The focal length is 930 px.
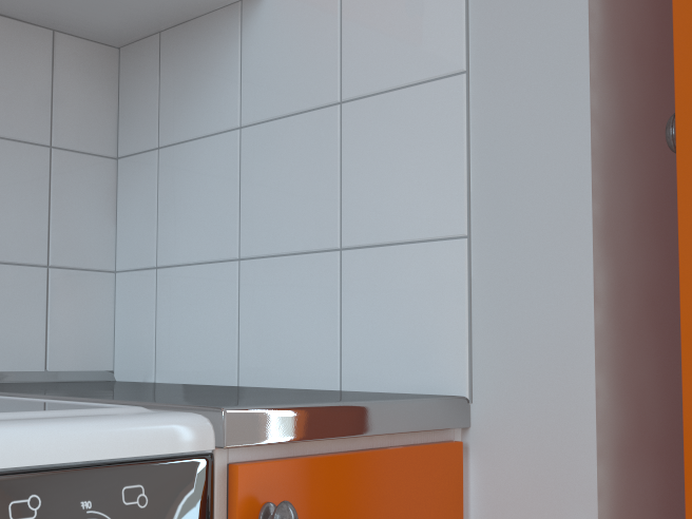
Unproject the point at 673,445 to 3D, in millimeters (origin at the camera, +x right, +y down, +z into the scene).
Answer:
(365, 209, 1081)

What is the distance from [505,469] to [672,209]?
1.20ft

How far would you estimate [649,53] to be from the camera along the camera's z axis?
1.10m

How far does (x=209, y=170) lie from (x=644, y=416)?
2.22 feet

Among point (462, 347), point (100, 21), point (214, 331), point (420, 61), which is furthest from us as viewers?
point (100, 21)

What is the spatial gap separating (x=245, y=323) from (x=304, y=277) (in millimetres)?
125

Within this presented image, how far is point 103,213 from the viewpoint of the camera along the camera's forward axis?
4.87 ft

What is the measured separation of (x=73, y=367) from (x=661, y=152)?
889 mm

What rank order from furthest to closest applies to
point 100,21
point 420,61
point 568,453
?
point 100,21, point 420,61, point 568,453

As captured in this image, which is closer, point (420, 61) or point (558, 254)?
point (558, 254)

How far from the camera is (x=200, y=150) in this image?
1368 millimetres

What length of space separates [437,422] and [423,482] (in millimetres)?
65

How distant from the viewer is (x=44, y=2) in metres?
1.33

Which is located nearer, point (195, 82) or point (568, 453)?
point (568, 453)

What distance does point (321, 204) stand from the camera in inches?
47.3

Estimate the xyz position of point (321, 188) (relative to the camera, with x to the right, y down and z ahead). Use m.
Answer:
(-0.03, -0.09, 1.20)

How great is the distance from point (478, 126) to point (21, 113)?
2.35 feet

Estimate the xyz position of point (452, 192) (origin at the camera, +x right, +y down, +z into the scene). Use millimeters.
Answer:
(118, -75, 1073)

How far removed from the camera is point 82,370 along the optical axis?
1.43 metres

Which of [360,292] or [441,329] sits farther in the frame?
[360,292]

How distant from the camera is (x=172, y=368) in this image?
4.51 feet

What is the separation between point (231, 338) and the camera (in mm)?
1295

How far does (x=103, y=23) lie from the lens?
1.42 meters
